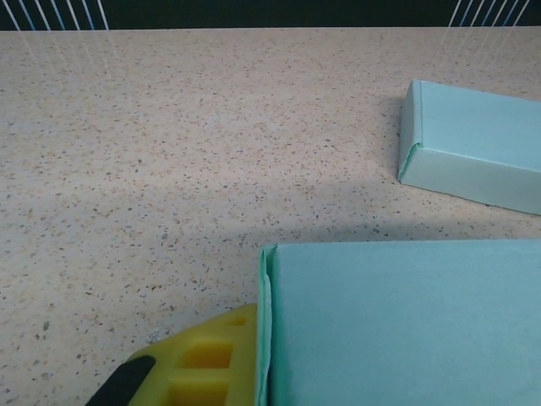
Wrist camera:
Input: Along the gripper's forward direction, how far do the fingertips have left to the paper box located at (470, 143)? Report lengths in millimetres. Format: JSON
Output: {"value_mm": 181}
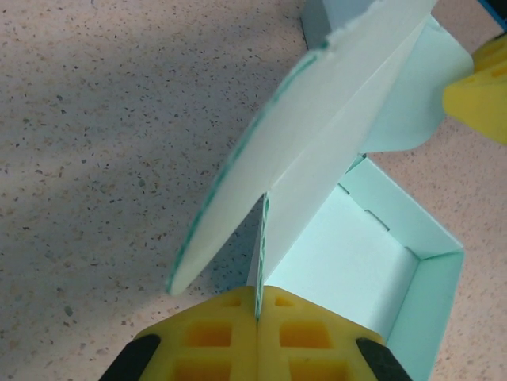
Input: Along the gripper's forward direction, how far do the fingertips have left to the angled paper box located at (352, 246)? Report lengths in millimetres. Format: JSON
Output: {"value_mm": 124}
